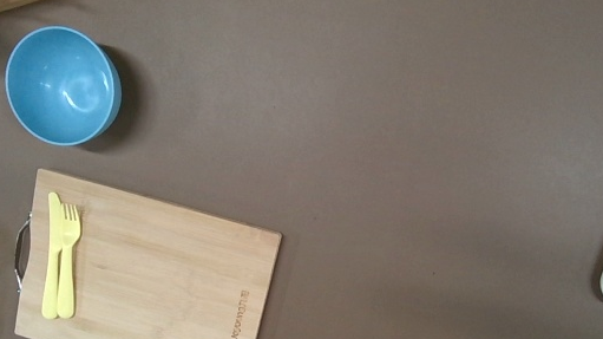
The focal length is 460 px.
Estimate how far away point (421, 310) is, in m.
0.595
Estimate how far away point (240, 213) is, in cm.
59.0
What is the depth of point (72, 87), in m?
0.567
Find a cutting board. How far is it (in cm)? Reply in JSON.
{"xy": [172, 280], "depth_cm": 59.8}
